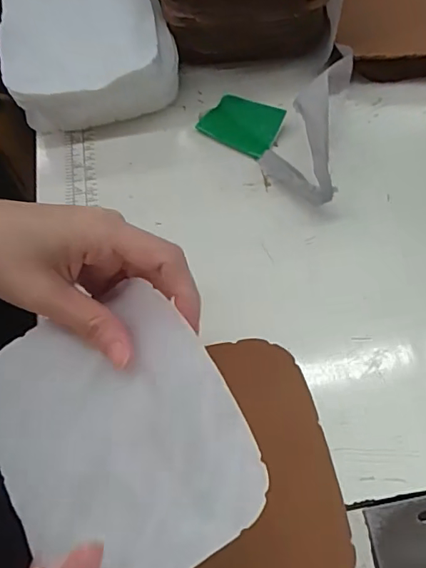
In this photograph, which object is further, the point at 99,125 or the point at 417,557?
the point at 99,125

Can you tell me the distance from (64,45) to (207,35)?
109 millimetres

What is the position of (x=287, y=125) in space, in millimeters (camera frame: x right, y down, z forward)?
(57, -123, 397)

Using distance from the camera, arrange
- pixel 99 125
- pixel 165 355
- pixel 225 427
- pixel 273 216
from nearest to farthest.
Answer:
1. pixel 225 427
2. pixel 165 355
3. pixel 273 216
4. pixel 99 125

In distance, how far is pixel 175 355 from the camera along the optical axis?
9.95 inches

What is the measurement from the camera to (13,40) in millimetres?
386

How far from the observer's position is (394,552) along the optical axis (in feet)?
0.85

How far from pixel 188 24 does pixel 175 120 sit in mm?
74

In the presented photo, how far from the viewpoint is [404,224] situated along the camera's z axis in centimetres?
35.1

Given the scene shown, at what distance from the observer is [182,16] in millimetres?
402

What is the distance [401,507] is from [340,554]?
0.134 feet

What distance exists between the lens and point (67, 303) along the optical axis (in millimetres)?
256

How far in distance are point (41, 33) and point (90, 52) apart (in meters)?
0.04

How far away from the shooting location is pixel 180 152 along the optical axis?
40.0cm

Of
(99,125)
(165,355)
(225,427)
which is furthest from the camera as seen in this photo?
(99,125)

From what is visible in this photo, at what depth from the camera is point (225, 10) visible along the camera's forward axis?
38.4cm

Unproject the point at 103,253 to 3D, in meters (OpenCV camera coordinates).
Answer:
(-0.052, -0.015, 0.253)

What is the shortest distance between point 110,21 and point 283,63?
0.14 meters

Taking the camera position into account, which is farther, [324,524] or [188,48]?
[188,48]

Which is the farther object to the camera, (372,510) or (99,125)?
(99,125)

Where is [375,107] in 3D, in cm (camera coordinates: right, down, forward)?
(12.9, -14.1, 40.6)

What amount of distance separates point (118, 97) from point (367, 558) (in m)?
0.34

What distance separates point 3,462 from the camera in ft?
0.84
